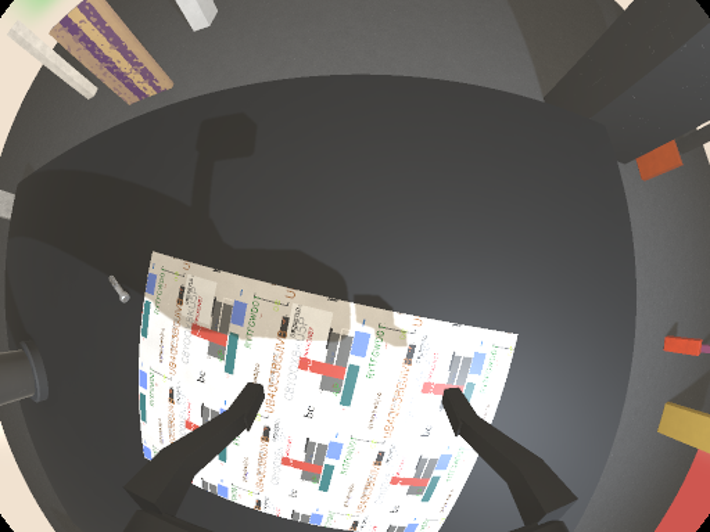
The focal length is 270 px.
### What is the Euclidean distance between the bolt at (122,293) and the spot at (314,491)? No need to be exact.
23 cm or so.

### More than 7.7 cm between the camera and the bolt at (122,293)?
yes

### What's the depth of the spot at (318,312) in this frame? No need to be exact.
I'd say 18 cm.

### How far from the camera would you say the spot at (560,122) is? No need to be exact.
Roughly 19 cm.

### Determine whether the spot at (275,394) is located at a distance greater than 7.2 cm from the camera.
yes

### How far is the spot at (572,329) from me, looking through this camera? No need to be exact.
17 cm, roughly.

